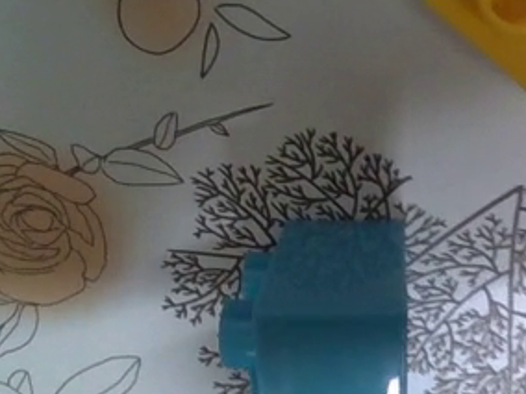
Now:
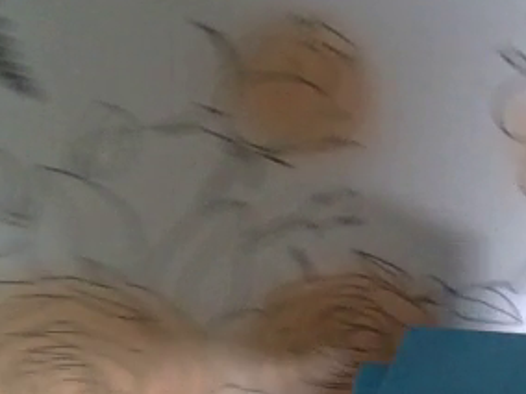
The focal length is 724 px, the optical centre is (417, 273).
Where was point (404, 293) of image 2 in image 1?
[55, 166]
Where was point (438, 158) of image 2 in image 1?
[28, 19]
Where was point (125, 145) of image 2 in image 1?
out of view
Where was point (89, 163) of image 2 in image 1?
out of view
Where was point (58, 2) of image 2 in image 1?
out of view
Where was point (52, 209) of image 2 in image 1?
out of view
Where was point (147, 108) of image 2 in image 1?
out of view
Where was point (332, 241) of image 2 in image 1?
out of view
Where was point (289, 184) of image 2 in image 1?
out of view
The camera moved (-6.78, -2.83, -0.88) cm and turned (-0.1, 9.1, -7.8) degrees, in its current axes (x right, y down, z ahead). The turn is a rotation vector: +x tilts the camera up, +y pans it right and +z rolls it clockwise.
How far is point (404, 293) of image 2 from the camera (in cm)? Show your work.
Match in image 1: (55, 166)
Lens distortion: small
With the camera's turn undone = (55, 166) rotated by (0.1, -9.1, 7.8) degrees = (-82, 93)
Disparity in x = -82 − 404 = -486 px
Pixels from centre = -82 − 417 = -499 px
Depth = (focal length × move right − pixels from centre × move ahead) ÷ disparity = (724 × (-6.78) − (-499) × (-0.88)) ÷ (-486) = (-4908.72 − 439.12) ÷ (-486) = -5347.84 ÷ (-486) = 11.0 cm
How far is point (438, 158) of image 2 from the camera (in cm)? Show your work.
Match in image 1: (28, 19)
Lens distortion: small
With the camera's turn undone = (28, 19) rotated by (0.1, -9.1, 7.8) degrees = (-91, -73)
Disparity in x = -91 − 438 = -529 px
Pixels from centre = -91 − 417 = -508 px
Depth = (focal length × move right − pixels from centre × move ahead) ÷ disparity = (724 × (-6.78) − (-508) × (-0.88)) ÷ (-529) = (-4908.72 − 447.04) ÷ (-529) = -5355.76 ÷ (-529) = 10.1 cm
